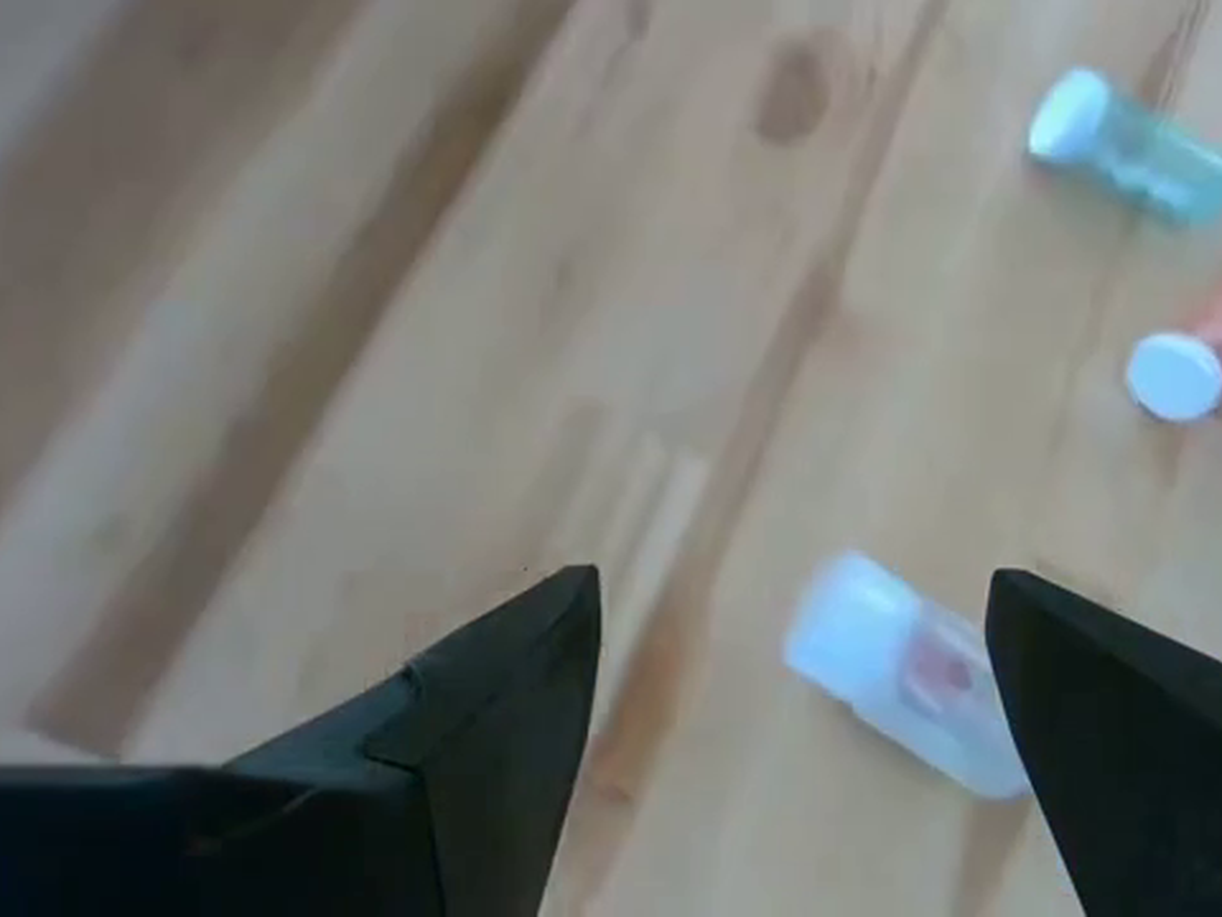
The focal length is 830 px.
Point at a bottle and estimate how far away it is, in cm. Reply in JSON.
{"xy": [1101, 136], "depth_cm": 24.4}
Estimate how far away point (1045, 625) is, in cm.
9.2
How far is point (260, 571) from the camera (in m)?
0.18
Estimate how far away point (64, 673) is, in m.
0.17
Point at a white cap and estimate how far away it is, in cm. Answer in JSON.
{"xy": [1174, 368], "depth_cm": 23.8}
